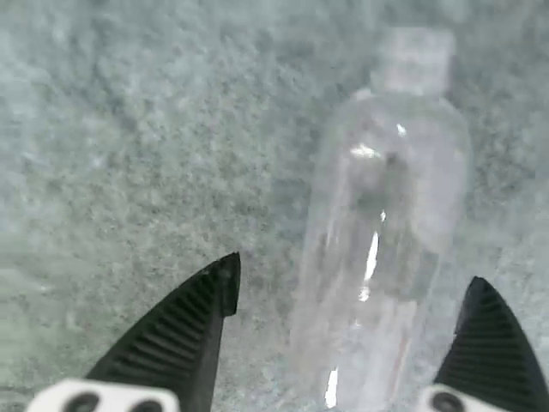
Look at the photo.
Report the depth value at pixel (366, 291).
Looks like 147 millimetres.
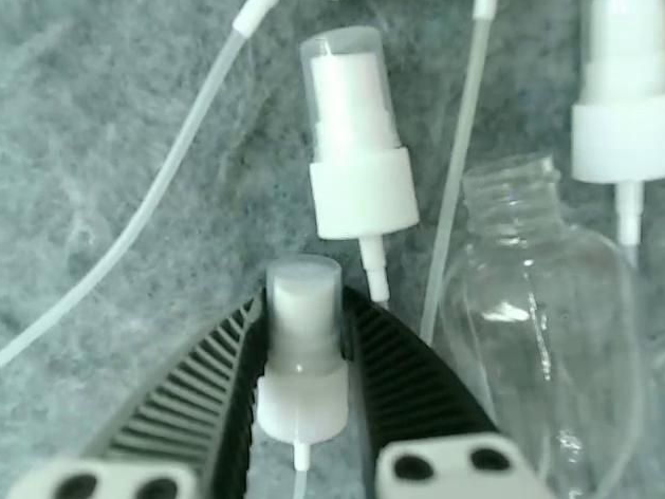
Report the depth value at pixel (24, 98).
Looks like 115 millimetres.
